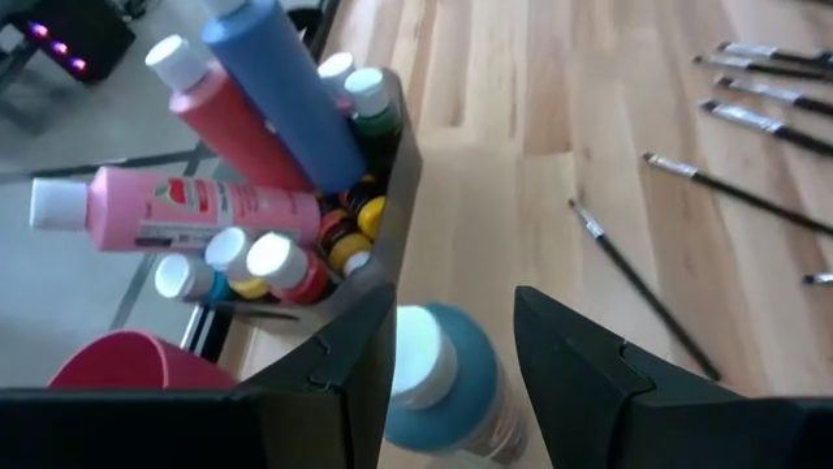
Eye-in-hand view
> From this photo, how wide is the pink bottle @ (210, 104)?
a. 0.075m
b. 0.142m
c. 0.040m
c
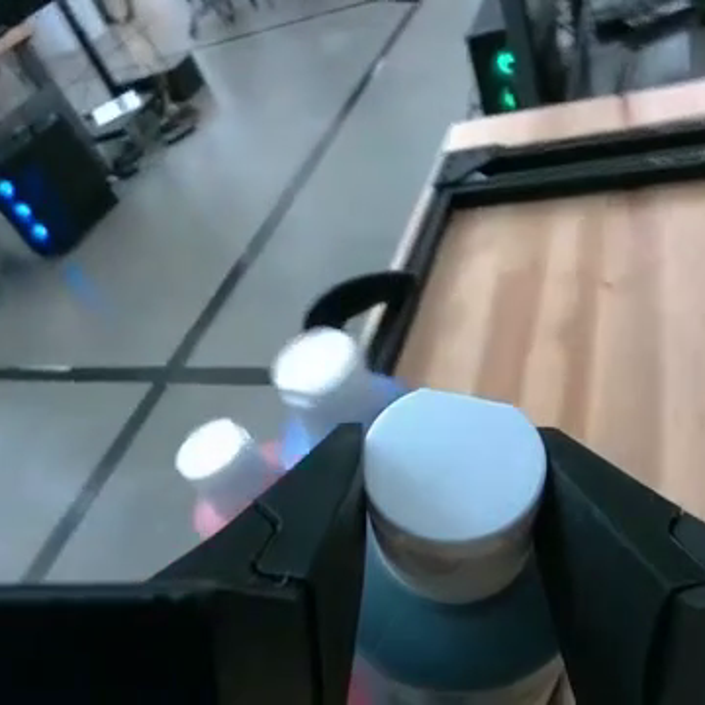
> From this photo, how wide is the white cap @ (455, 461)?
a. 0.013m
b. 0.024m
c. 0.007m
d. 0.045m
b
